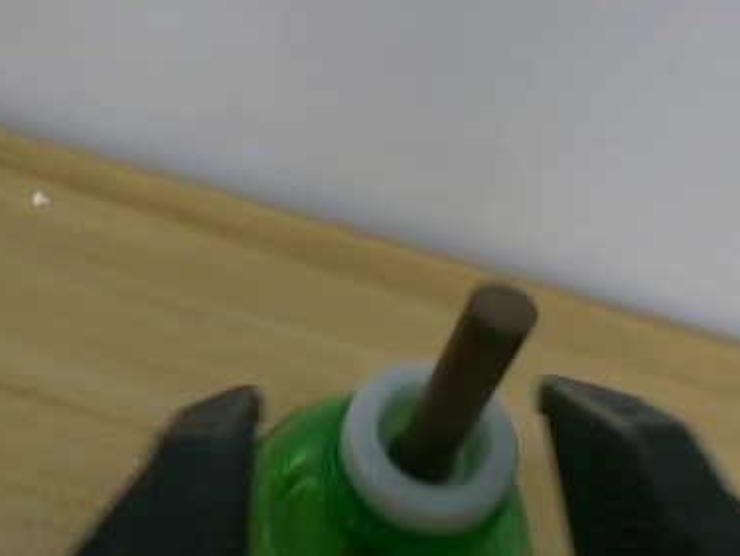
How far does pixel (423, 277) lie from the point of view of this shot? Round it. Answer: Roughly 17 cm.
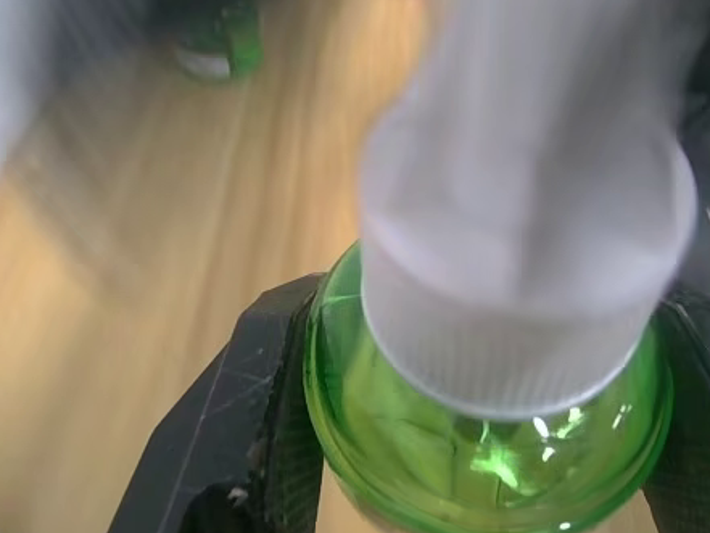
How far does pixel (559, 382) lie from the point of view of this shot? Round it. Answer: Roughly 6 cm.
